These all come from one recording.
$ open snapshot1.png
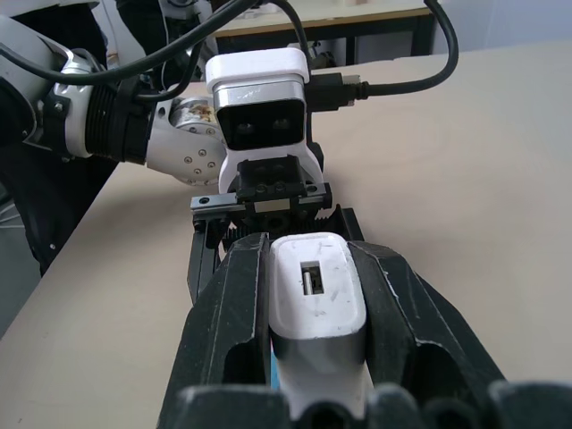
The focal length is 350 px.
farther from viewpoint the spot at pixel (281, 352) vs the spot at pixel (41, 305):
The spot at pixel (41, 305)
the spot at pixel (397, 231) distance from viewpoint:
22.3 cm
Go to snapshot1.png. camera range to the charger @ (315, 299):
8.0 cm
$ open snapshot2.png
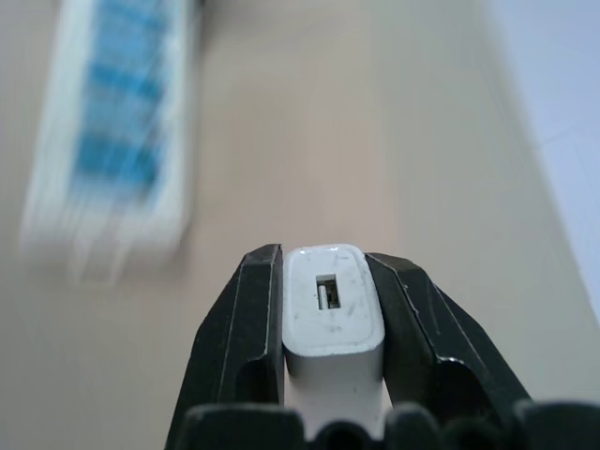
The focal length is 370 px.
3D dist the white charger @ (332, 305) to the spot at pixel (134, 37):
18.6 cm
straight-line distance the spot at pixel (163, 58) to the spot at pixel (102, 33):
3.3 cm
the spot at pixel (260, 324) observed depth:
6.5 cm
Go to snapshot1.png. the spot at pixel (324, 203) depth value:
17.8 cm
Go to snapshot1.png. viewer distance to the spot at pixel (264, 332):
6.4 cm
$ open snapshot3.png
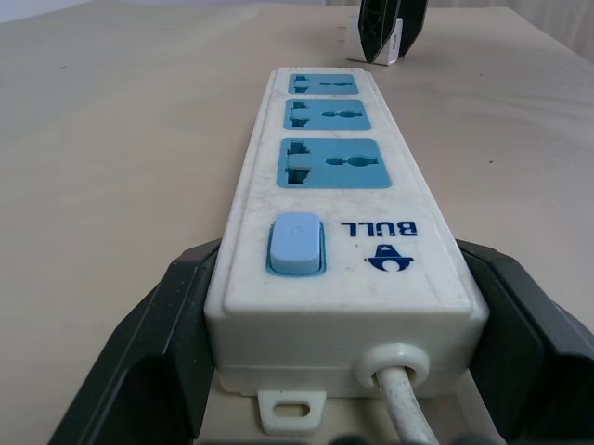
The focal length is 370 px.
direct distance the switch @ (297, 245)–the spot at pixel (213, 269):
2.0 cm
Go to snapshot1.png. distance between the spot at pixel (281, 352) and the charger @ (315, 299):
1.4 cm
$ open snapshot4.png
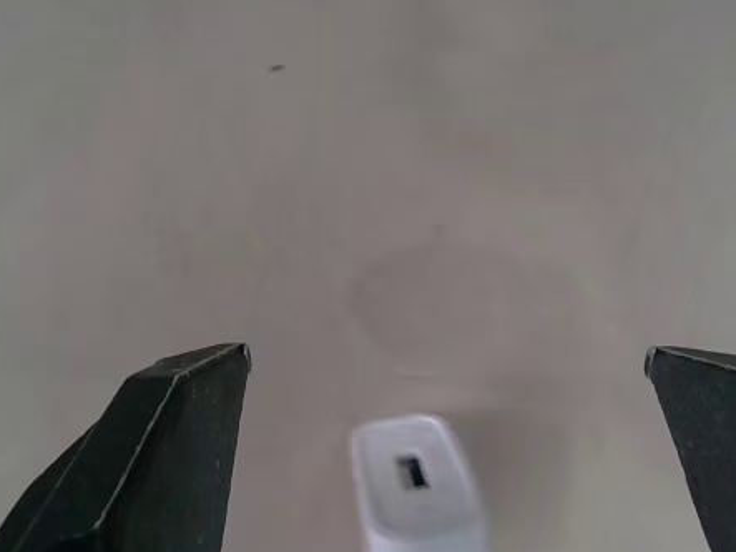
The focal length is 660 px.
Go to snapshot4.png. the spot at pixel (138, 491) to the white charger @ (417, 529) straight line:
6.4 cm
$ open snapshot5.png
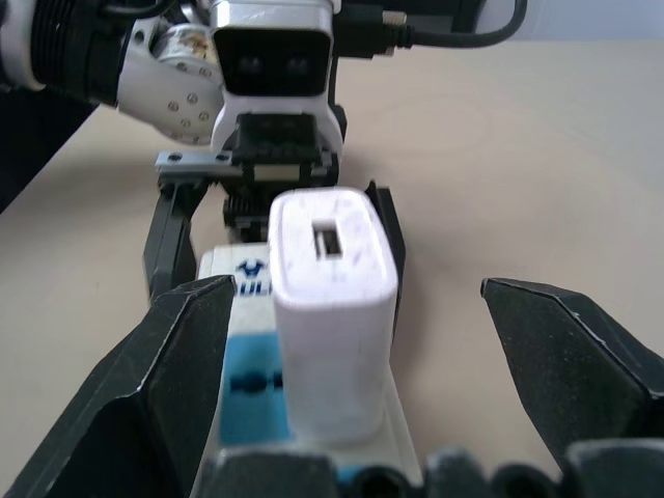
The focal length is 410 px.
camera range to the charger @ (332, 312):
8.1 cm
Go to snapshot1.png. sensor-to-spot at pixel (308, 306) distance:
7.9 cm
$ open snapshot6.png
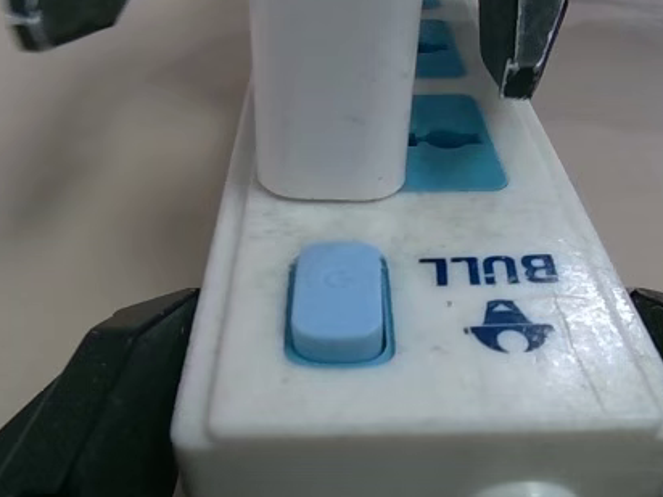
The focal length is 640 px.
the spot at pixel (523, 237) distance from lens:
9.2 cm
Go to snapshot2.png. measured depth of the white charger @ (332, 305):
8.5 cm
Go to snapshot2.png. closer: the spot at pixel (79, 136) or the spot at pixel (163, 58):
The spot at pixel (79, 136)
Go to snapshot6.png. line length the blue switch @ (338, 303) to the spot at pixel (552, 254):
3.3 cm
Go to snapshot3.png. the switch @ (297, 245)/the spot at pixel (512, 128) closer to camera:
The switch @ (297, 245)
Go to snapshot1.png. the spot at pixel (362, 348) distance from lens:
7.8 cm
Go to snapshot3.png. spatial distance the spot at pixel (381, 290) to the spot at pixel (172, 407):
4.4 cm
